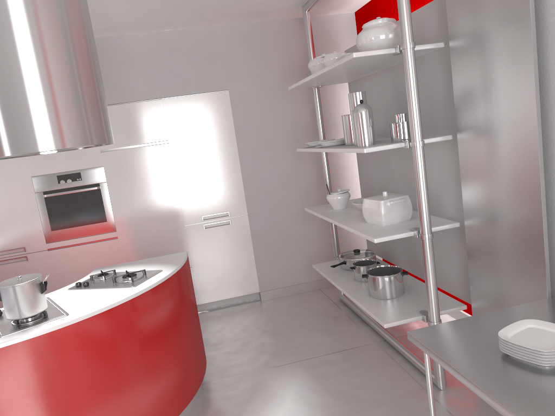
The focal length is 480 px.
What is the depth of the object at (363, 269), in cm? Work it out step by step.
Opposite edges: (352, 263), (380, 263)
Real span ≈ 20.5 cm
Span in pixels = 380 - 352 = 28 px
Distance from the camera = focal length × real span / span in pixels = 480 × 20.5 / 28 = 351.4 cm
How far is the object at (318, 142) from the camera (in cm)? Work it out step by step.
Opposite edges: (305, 143), (333, 141)
Real span ≈ 23.0 cm
Span in pixels = √((333 - 305)² + (143 - 141)²) = 28 px
Distance from the camera = focal length × real span / span in pixels = 480 × 23.0 / 28 = 394.3 cm
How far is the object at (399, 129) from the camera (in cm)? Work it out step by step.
Opposite edges: (400, 113), (400, 141)
Real span ≈ 16.4 cm
Span in pixels = 141 - 113 = 28 px
Distance from the camera = focal length × real span / span in pixels = 480 × 16.4 / 28 = 281.1 cm
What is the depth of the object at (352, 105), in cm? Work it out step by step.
Opposite edges: (349, 93), (354, 144)
Real span ≈ 32.3 cm
Span in pixels = √((354 - 349)² + (144 - 93)²) = 51 px
Distance from the camera = focal length × real span / span in pixels = 480 × 32.3 / 51 = 304.0 cm
